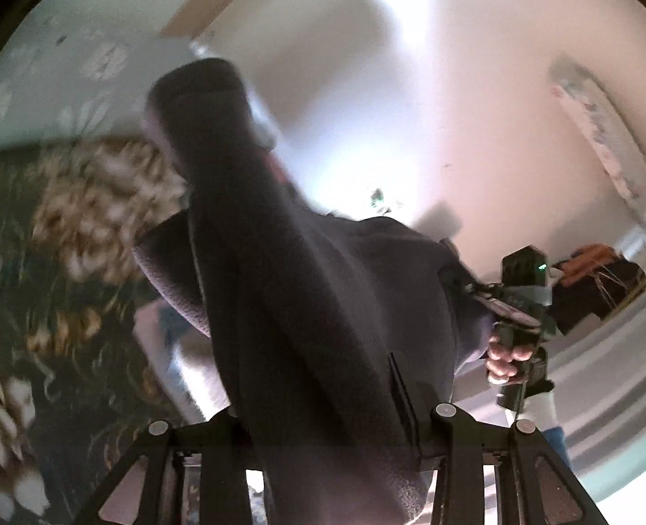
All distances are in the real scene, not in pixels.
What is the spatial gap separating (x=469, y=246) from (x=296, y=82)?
6.091ft

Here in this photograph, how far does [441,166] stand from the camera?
1.579 metres

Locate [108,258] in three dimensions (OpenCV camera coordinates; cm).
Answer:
(-28.7, -1.3, 28.3)

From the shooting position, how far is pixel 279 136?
6.862 ft

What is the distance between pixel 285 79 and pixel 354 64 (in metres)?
0.623

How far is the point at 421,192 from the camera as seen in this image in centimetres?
167.5

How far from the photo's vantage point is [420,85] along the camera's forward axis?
151.2 cm

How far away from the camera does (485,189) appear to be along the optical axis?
1.479 meters

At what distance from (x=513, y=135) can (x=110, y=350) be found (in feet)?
6.641

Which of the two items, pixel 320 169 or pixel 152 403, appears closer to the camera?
pixel 152 403

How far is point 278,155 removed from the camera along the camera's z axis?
2.132 m

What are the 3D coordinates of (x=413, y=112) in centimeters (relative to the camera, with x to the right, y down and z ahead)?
(59.3, -102.8, 158.1)

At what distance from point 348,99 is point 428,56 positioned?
689 mm

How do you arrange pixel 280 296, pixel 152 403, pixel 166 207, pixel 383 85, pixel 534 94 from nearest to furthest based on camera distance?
pixel 280 296, pixel 152 403, pixel 166 207, pixel 534 94, pixel 383 85

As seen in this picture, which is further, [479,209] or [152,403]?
[479,209]

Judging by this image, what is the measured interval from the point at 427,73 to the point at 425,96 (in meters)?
0.195

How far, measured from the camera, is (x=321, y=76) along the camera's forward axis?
1813 mm

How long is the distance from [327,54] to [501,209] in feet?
5.818

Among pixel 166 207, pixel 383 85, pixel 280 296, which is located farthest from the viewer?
pixel 383 85

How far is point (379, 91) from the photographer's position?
1.648m

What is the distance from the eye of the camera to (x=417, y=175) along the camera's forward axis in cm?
166.3

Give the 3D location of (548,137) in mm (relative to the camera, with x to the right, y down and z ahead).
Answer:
(1424, -853, 1170)

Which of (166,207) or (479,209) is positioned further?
(479,209)
